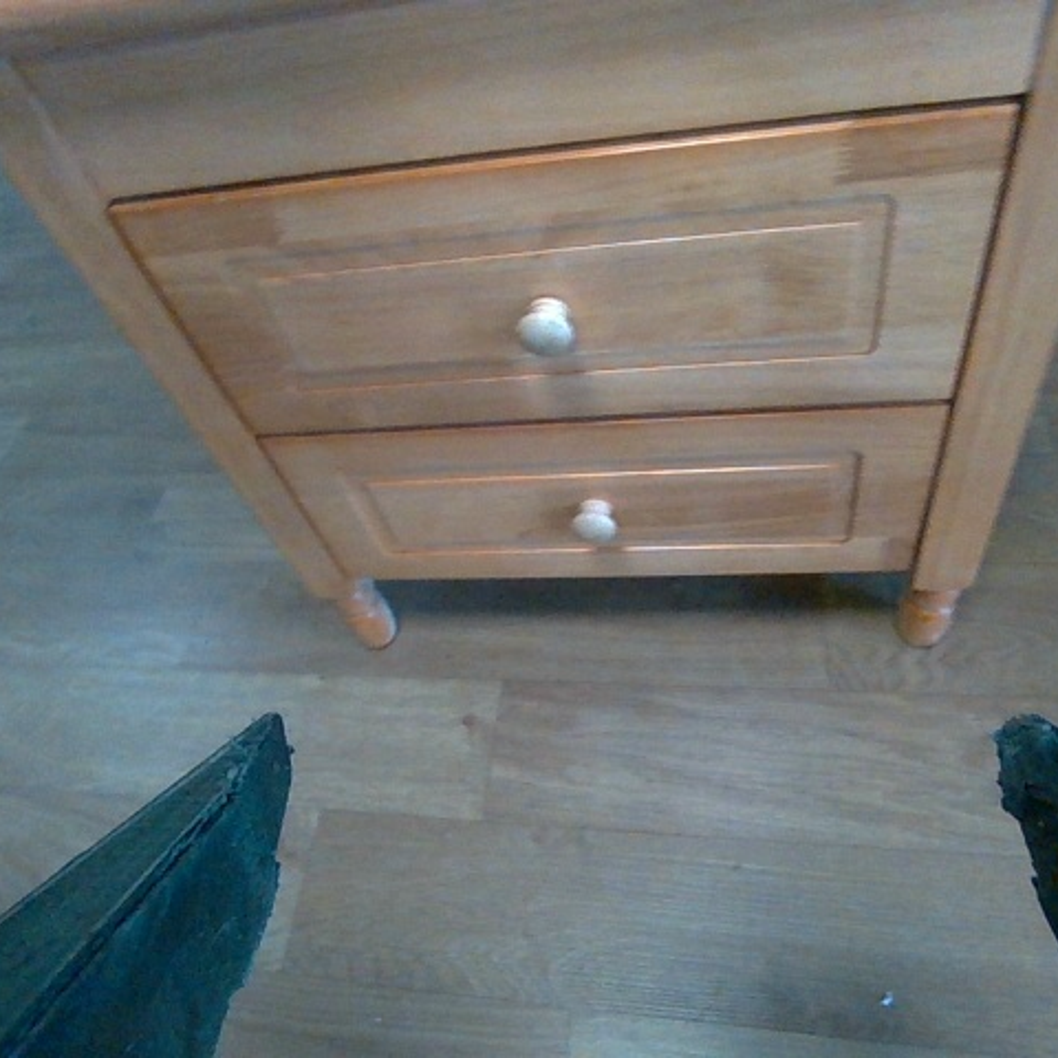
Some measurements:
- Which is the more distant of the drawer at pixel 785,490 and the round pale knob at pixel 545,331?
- the drawer
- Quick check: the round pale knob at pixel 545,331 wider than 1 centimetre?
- yep
